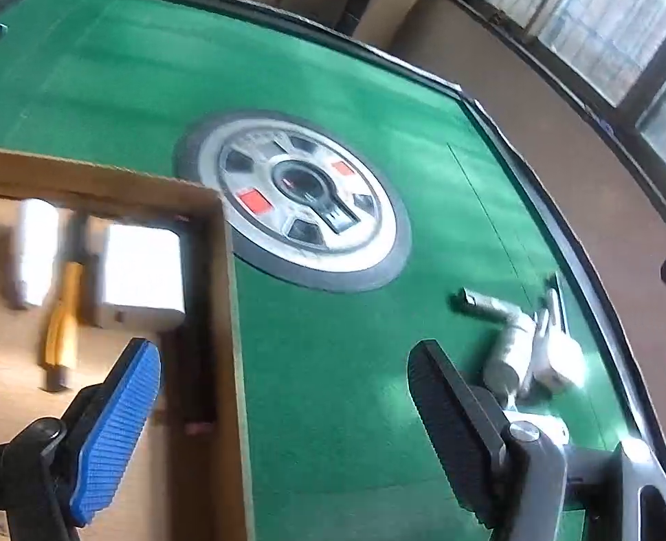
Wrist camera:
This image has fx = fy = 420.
How far off is the orange pen at (x=63, y=321) from whoever took this picture? 19.1 cm
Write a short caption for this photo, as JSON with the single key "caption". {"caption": "A gripper over a green surface with an open box and a cluster of white items"}
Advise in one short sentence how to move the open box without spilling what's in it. Keep it level and support it from underneath as you lift.
Give an estimate of the distance between pixel (x=285, y=337) and the dark pen at (x=190, y=377). 7.5 cm
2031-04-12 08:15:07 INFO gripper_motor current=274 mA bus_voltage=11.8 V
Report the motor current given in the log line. 274 mA
Quick one: depth of pixel (x=416, y=171)? 50.1 cm
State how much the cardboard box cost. Can't tell from the photo.
